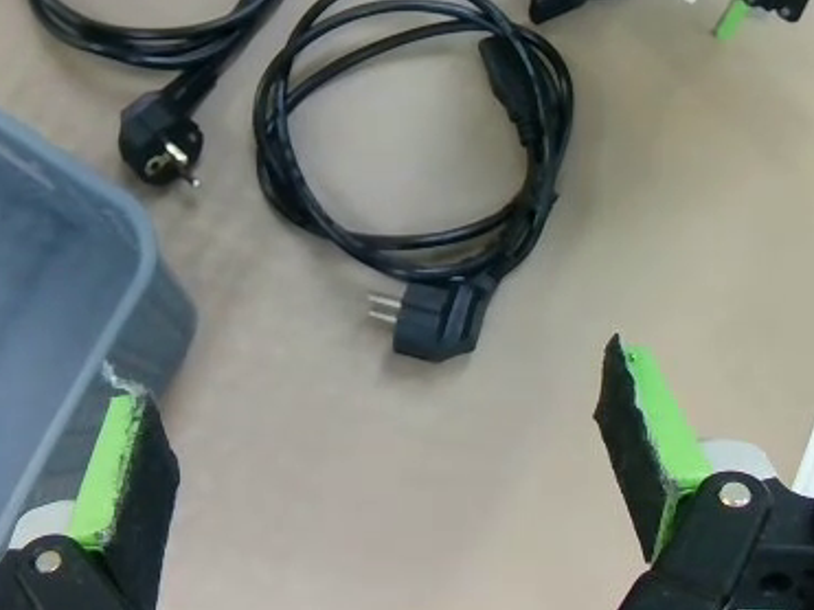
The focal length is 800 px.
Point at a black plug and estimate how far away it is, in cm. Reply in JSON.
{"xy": [437, 317], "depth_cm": 33.9}
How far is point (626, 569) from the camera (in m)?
0.338
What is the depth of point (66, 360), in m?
0.353
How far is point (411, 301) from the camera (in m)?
0.344
